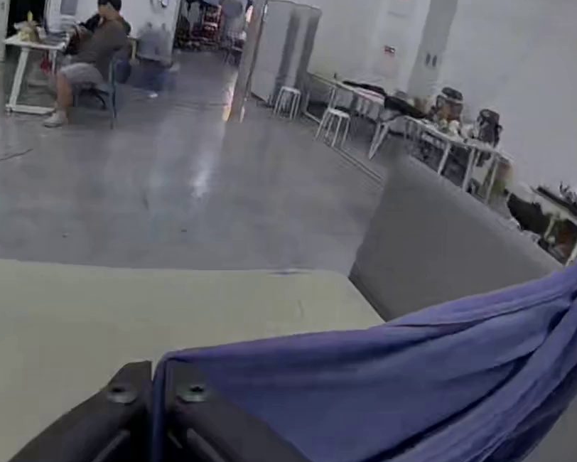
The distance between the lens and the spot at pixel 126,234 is 2.16 metres.
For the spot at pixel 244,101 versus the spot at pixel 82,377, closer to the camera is the spot at pixel 82,377.
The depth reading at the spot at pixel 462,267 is 1.12 metres.
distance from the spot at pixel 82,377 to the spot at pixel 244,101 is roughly 6.16 metres
